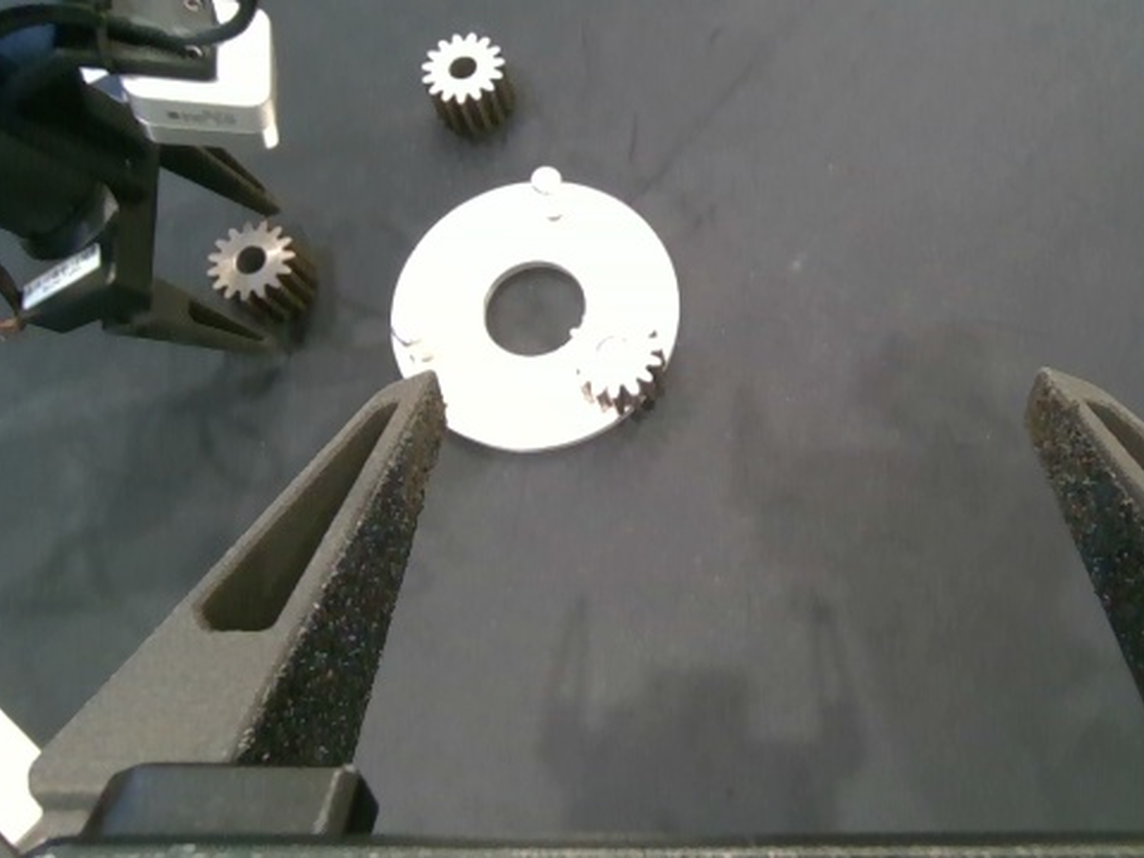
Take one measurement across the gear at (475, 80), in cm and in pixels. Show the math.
Real size ≈ 3.8 cm
Endpoints: (435, 101), (503, 67)
Size in the image = √((503 − 435)² + (101 − 67)²) = 76 px
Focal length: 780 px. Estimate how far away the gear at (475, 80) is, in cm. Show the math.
Distance from the camera = focal length × real size / size in the image = 780 × 3.8 / 76 = 39.0 cm
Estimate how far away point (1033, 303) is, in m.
0.366
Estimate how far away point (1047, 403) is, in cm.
12.1
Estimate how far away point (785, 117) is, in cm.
40.1
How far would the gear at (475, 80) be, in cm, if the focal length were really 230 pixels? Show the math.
Distance from the camera = focal length × real size / size in the image = 230 × 3.8 / 76 = 11.5 cm
